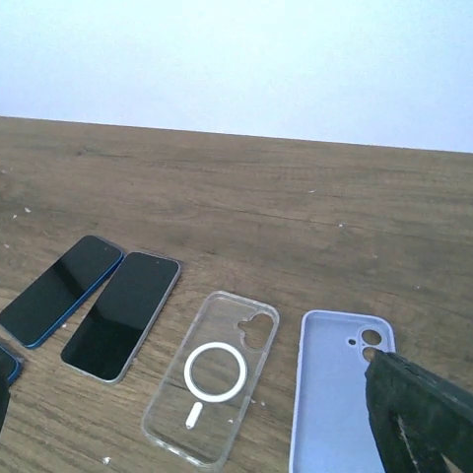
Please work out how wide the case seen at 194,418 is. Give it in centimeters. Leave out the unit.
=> 7.7
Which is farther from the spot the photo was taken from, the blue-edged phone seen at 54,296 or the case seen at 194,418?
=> blue-edged phone
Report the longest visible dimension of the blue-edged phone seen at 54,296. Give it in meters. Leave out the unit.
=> 0.146
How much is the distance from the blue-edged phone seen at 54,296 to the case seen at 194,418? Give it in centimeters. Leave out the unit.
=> 20.5
